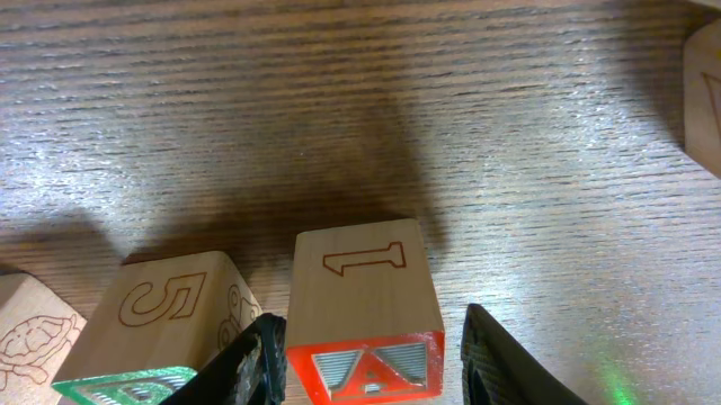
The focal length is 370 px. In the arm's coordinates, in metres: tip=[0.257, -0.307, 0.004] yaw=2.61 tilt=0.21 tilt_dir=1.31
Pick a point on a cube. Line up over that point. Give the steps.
Cube: at (41, 324)
Going straight down, the gripper lands at: (357, 332)
Gap right in the picture: about -0.084 m
Gap up in the picture: about 0.001 m
Picture right, in the arm's axes = (cos(yaw), sin(yaw)) = (cos(2.61), sin(2.61)) = (-0.862, 0.507)
Picture up, in the arm's axes = (-sin(yaw), cos(yaw)) = (-0.507, -0.862)
Move = gap right * picture right + gap up * picture up = -0.084 * (-0.862, 0.507) + 0.001 * (-0.507, -0.862) = (0.072, -0.043) m
Goal = tip + move = (0.257, -0.307) + (0.072, -0.043) = (0.329, -0.350) m
Distance to move = sqrt(0.072^2 + (-0.043)^2) = 0.084 m
Already lined up (within 0.02 m)? 0.084 >= 0.02, so no
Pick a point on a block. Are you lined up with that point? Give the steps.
Block: at (364, 332)
Going straight down, the gripper lands at: (357, 332)
Gap right in the picture: about 0.000 m
Gap up in the picture: about 0.022 m
Picture right, in the arm's axes = (cos(yaw), sin(yaw)) = (cos(2.61), sin(2.61)) = (-0.862, 0.507)
Picture up, in the arm's axes = (-sin(yaw), cos(yaw)) = (-0.507, -0.862)
Move = gap right * picture right + gap up * picture up = 0.000 * (-0.862, 0.507) + 0.022 * (-0.507, -0.862) = (-0.011, -0.019) m
Goal = tip + move = (0.257, -0.307) + (-0.011, -0.019) = (0.246, -0.326) m
Distance to move = sqrt((-0.011)^2 + (-0.019)^2) = 0.022 m
Lined up (within 0.02 m)? 0.022 >= 0.02, so no
